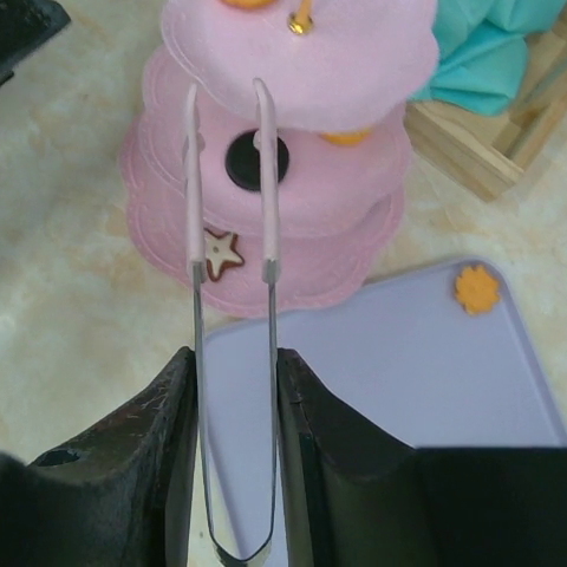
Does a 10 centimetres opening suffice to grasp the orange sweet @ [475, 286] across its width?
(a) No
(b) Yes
b
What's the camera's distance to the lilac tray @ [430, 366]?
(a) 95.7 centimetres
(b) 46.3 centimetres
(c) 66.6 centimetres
b
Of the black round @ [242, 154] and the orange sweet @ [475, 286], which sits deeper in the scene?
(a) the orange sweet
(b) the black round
a
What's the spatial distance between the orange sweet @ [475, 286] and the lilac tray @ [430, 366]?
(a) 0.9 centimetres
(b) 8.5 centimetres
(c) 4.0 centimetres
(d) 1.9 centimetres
b
